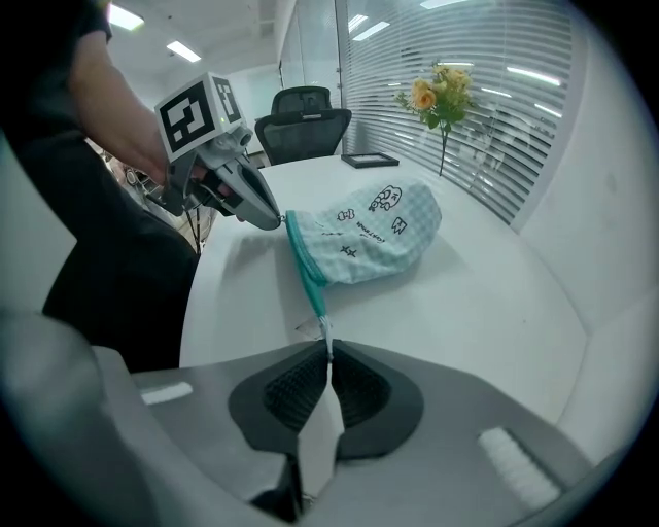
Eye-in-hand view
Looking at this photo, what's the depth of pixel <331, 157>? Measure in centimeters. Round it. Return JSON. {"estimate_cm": 51}
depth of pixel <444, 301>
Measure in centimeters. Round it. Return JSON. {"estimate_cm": 17}
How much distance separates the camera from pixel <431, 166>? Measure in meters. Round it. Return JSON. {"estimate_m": 0.45}
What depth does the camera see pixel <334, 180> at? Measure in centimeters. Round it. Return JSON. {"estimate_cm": 38}
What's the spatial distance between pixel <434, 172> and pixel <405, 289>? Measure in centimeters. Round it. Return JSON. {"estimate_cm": 52}
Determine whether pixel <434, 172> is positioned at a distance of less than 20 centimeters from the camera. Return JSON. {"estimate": false}
